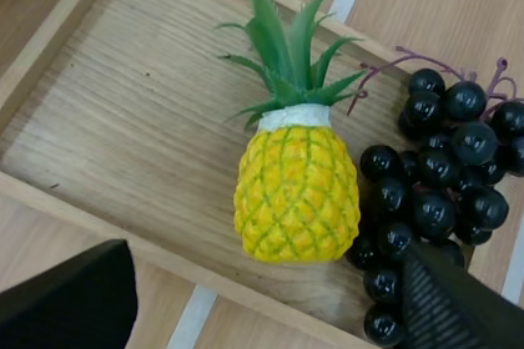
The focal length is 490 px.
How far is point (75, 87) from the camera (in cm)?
24.9
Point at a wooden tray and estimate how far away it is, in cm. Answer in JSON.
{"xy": [105, 129], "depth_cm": 24.8}
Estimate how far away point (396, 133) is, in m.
0.29
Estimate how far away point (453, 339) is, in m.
0.08
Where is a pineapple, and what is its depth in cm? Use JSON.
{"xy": [297, 197], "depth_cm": 20.6}
